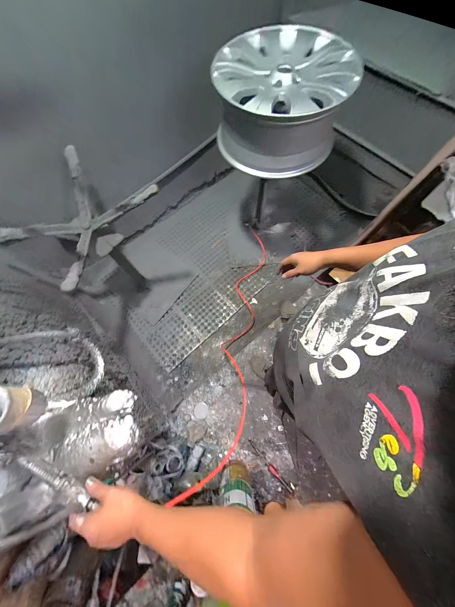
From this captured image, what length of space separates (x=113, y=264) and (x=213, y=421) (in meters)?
1.337

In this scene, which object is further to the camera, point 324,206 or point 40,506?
point 324,206

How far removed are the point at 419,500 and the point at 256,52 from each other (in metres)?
1.227

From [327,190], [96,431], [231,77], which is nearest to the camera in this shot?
[96,431]

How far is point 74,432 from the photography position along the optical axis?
486 millimetres

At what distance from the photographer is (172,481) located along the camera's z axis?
1.006 meters

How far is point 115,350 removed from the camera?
1.285 metres

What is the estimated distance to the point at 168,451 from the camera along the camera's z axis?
103.5cm

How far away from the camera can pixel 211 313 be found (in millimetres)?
1483

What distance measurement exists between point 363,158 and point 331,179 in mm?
196

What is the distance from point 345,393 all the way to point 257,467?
1.269m

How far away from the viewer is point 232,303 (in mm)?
1493

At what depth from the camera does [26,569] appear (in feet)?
2.159

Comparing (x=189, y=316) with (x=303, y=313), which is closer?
(x=303, y=313)

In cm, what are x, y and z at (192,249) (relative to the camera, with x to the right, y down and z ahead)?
(-28.0, -43.2, 166.4)

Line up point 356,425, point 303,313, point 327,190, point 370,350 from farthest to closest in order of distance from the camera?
point 327,190
point 303,313
point 370,350
point 356,425

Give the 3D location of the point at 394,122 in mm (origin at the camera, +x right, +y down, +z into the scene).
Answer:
(840, -913, 1050)

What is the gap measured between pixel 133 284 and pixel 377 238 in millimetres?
1538

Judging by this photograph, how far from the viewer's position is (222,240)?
161.0 cm

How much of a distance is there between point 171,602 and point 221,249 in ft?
5.312

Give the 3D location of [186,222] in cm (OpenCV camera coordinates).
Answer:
(-33.6, -66.6, 171.8)

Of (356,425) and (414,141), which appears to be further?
(414,141)

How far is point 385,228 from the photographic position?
1.135 metres
